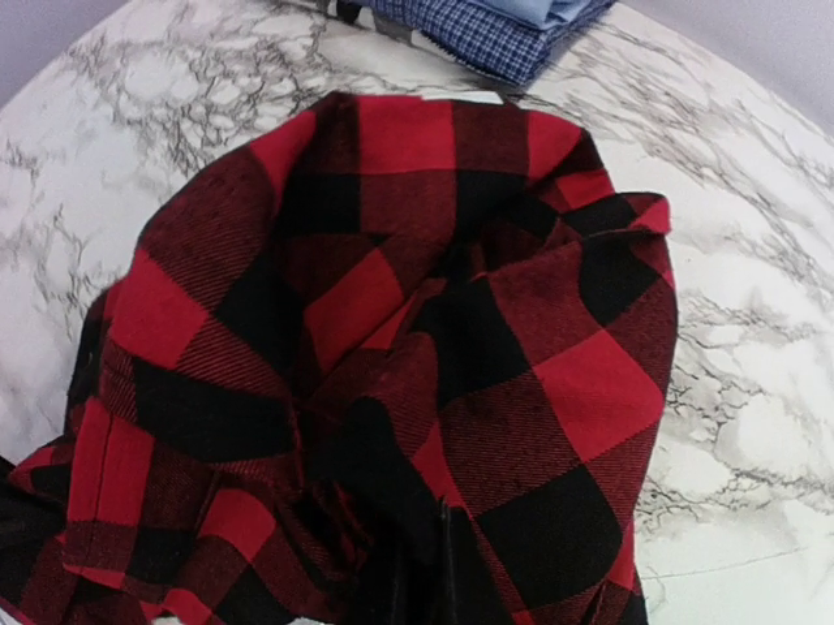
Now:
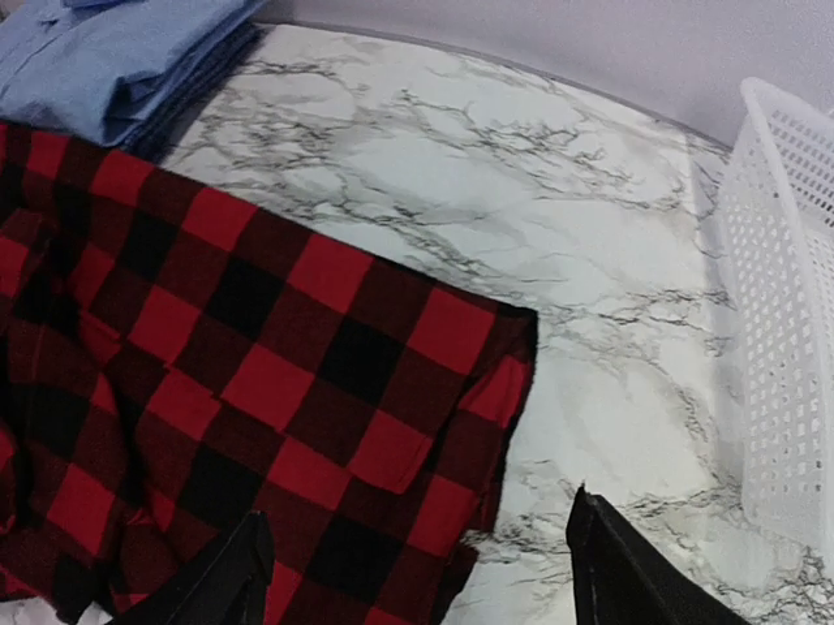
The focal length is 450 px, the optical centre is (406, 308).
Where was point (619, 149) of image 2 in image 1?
out of view
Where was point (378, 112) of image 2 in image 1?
[726, 110]
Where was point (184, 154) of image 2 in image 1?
[566, 75]
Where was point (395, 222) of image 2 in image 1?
[760, 205]
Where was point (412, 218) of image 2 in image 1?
[769, 206]
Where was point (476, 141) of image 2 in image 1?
[795, 163]
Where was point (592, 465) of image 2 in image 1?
out of view
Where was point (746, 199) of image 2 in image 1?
out of view
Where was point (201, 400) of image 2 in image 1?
hidden
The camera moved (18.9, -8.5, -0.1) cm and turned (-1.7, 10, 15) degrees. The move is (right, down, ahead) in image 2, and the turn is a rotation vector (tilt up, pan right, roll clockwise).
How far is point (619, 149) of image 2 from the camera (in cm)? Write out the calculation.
In image 1: out of view, so can't triangulate
Depth ≈ 33.2 cm
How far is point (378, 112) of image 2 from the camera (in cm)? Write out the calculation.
In image 1: (726, 110)
Lens distortion: too large to triangulate
Depth ≈ 32.6 cm
